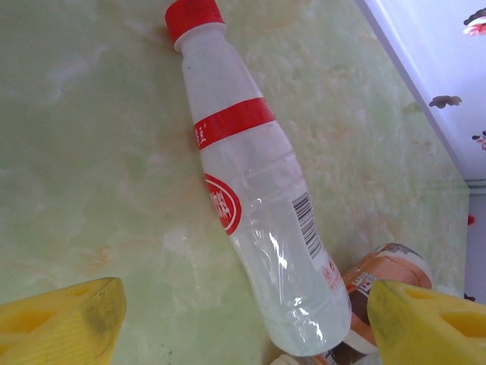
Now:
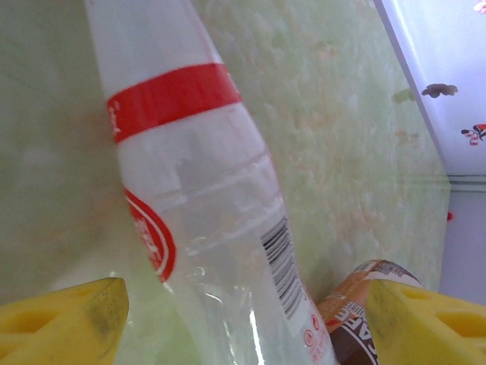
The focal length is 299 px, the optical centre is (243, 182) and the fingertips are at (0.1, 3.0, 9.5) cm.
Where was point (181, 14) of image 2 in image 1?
[238, 71]
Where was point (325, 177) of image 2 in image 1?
[340, 177]
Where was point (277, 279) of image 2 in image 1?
[303, 230]
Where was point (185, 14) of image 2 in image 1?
[240, 71]
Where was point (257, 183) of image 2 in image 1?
[288, 169]
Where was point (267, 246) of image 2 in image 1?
[296, 208]
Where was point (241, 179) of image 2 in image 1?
[278, 166]
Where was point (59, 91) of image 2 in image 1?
[164, 119]
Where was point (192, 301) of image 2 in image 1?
[250, 245]
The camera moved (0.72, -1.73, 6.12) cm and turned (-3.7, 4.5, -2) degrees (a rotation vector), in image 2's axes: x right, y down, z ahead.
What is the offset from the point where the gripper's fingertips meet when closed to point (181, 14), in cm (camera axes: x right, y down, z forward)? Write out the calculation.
In image 1: (238, 71)
Lens distortion: small
Without the rotation = (238, 71) rotated by (3.7, -4.5, 2) degrees = (218, 47)
Disparity in x = 218 - 181 = 37 px
Pixels from centre = 218 - 243 = -25 px
Depth = (focal length * move right - pixels from centre * move ahead) / disparity = (299 * 0.72 - (-25) * 6.12) / 37 = (215.28 - (-153)) / 37 = 368.28 / 37 = 10.0 cm
Right of the camera = (x - centre x) * depth / focal length = (181 - 243) * 10.0 / 299 = -2.1 cm
Down from the camera = (y - centre y) * depth / focal length = (14 - 182) * 10.0 / 299 = -5.6 cm
Offset = (right, down, depth) - fingertips = (-2.1, -5.6, 10.0) - (0.1, 3.0, 9.5) = (-2.2, -8.6, 0.5) cm
Is that point where the fingertips would close? no
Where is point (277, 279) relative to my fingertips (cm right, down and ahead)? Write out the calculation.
In image 1: (303, 230)
Lens distortion: small
Without the rotation = (303, 230) rotated by (3.7, -4.5, 2) degrees = (277, 212)
Disparity in y = 212 - 279 = -67 px
Pixels from centre = 212 - 182 = 30 px
Depth = (focal length * move down - pixels from centre * move ahead) / disparity = (299 * (-1.73) - 30 * 6.12) / (-67) = (-517.27 - 183.6) / (-67) = -700.87 / (-67) = 10.5 cm
Right of the camera = (x - centre x) * depth / focal length = (277 - 243) * 10.5 / 299 = 1.2 cm
Down from the camera = (y - centre y) * depth / focal length = (279 - 182) * 10.5 / 299 = 3.4 cm
Offset = (right, down, depth) - fingertips = (1.2, 3.4, 10.5) - (0.1, 3.0, 9.5) = (1.1, 0.4, 1.0) cm
Is that point where the fingertips would close? maybe
